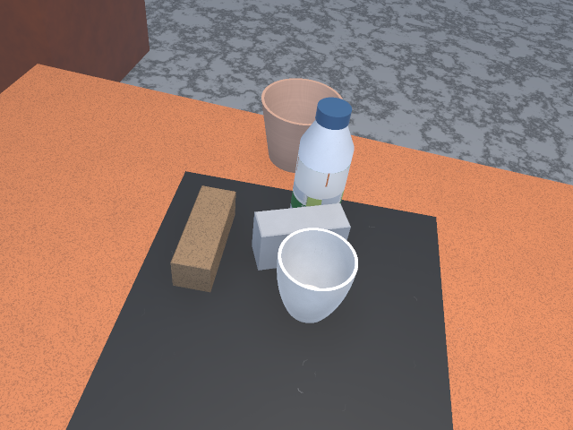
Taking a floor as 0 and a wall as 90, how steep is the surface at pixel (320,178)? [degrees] 90
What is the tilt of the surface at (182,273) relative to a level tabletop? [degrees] 90
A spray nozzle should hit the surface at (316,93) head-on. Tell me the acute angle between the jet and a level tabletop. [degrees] 11
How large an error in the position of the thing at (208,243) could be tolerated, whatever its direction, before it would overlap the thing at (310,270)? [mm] 56
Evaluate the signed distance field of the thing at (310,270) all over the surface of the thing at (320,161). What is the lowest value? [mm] 54
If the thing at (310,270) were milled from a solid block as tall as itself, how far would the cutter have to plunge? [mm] 61
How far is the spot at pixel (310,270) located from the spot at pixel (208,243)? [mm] 94
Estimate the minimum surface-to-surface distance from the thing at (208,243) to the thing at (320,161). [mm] 56
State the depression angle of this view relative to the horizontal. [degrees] 46
